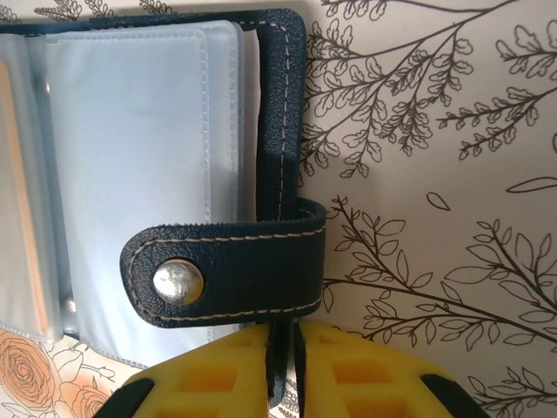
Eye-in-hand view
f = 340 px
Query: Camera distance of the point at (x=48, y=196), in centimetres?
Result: roughly 10.6 cm
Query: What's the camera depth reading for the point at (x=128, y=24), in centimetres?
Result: roughly 8.6 cm
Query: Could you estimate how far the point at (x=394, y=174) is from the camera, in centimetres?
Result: roughly 7.6 cm
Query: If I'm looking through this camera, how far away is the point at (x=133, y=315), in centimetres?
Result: roughly 10.3 cm
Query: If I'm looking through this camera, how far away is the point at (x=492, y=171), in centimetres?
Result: roughly 6.9 cm
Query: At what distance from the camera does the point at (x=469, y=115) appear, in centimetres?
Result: roughly 6.8 cm
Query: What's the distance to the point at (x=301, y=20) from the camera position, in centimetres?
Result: roughly 7.1 cm
